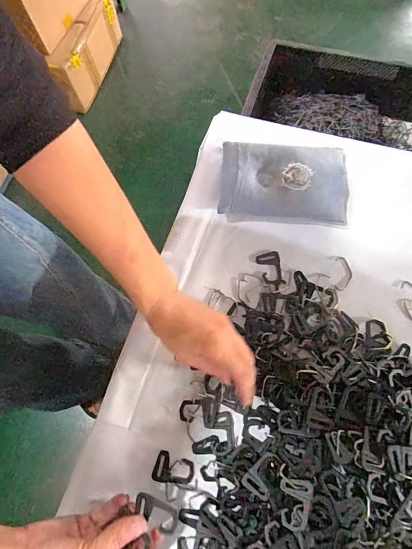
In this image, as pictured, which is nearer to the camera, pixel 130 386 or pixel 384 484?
pixel 384 484

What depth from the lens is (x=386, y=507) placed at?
32.8 centimetres

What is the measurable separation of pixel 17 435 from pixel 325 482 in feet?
2.94

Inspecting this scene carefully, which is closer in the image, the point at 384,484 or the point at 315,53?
the point at 384,484

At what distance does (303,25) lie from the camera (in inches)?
57.47

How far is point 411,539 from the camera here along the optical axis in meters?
0.34

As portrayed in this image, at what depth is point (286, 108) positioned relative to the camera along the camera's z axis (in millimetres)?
729

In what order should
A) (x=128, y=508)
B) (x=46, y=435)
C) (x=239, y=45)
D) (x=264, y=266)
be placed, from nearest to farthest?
(x=128, y=508)
(x=264, y=266)
(x=46, y=435)
(x=239, y=45)

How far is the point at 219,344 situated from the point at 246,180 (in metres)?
0.23

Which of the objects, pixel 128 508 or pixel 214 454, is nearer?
pixel 128 508

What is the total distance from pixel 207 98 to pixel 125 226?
1239 millimetres

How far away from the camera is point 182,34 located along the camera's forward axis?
153.9cm

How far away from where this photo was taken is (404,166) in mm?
485

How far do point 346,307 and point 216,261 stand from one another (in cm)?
17.1

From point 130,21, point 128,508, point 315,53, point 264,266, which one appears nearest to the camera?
point 128,508

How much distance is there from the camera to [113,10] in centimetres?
131.8

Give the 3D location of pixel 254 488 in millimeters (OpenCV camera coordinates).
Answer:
(49, 216, 353)

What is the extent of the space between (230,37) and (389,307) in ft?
4.78

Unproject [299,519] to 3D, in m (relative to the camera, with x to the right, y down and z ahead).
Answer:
(0.086, 0.227, 0.325)

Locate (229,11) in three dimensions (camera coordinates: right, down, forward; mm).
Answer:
(102, -1121, 1496)

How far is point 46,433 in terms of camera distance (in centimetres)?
97.1

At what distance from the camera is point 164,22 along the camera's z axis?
1.59m

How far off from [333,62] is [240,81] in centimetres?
81.1
